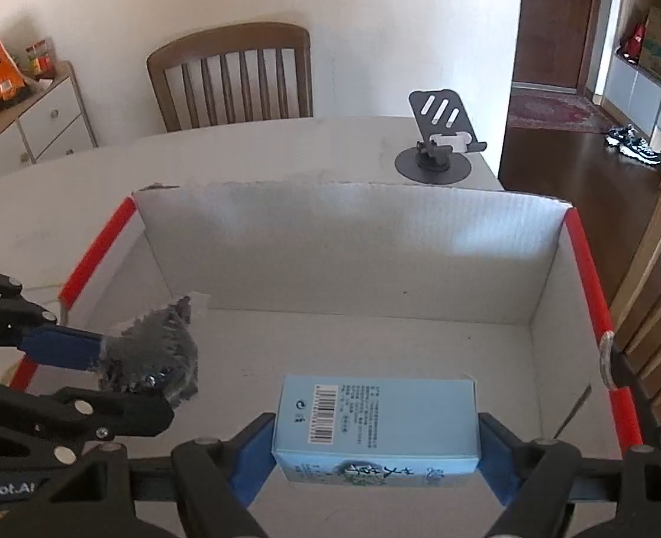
> From this vantage point, how far off is the spot at <105, 316>?
Approximately 9.7in.
> Could you tell me how far apart the spot at <277, 13> and the spot at <386, 140> really are?
Approximately 30.6in.
> please estimate depth for the spot at <379, 492>
Approximately 8.8in.
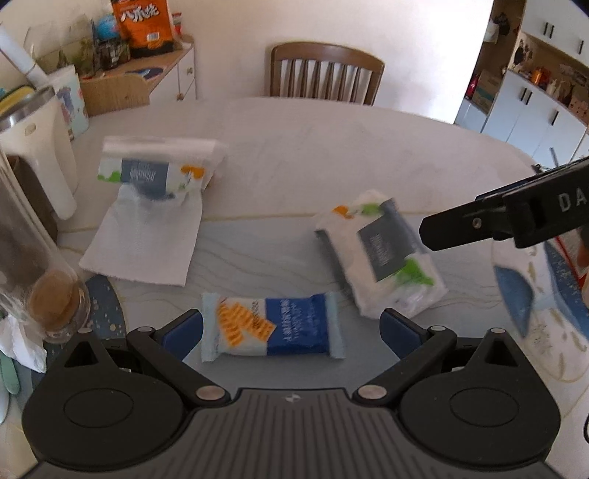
> From this vantage point, how far off is the spot at <70, 330>?
Approximately 6.2in.
> Could you tell me how far apart the spot at <93, 271> and the spot at <418, 92> really are?
Approximately 55.1in.
> please estimate depth for the spot at <288, 364>
Approximately 7.0in.
